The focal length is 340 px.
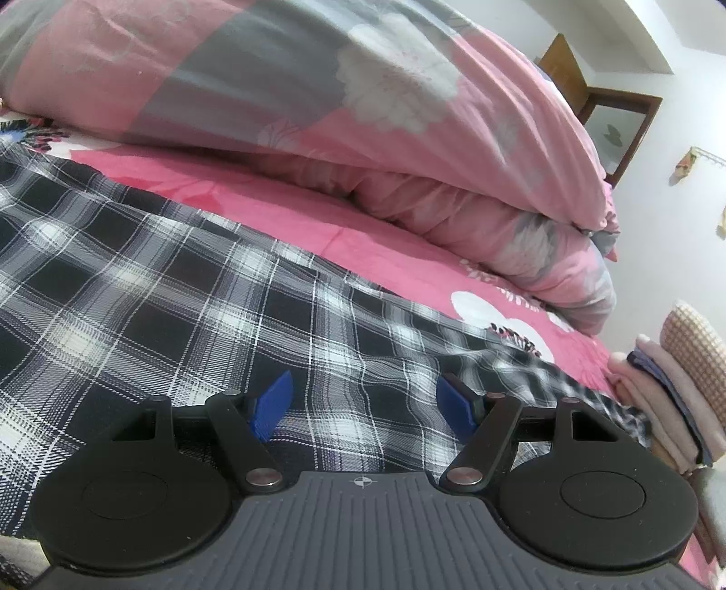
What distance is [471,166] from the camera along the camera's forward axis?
36.9 cm

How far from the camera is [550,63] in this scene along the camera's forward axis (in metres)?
1.636

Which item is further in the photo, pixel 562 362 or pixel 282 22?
pixel 562 362

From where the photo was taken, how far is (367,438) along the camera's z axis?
0.147 meters

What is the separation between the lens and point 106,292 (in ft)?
0.418

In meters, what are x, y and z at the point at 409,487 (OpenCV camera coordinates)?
(0.009, 0.037, 0.059)

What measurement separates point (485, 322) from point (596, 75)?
3013 millimetres

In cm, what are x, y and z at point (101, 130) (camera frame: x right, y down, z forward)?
(-25.7, -16.4, 22.7)

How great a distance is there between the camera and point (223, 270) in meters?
0.192

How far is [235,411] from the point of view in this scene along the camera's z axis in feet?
0.280

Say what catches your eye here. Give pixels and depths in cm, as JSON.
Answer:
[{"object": "garment", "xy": [191, 291], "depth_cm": 16.4}, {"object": "pink bed sheet", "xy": [399, 254], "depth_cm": 40.0}]

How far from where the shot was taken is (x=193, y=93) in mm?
231

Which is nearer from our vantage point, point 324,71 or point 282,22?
point 282,22

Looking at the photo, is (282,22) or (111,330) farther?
(282,22)

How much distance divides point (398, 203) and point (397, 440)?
14.16 inches

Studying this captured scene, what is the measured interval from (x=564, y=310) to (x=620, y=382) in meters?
0.235

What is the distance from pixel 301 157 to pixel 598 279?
0.687 m

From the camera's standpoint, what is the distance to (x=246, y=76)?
235 millimetres
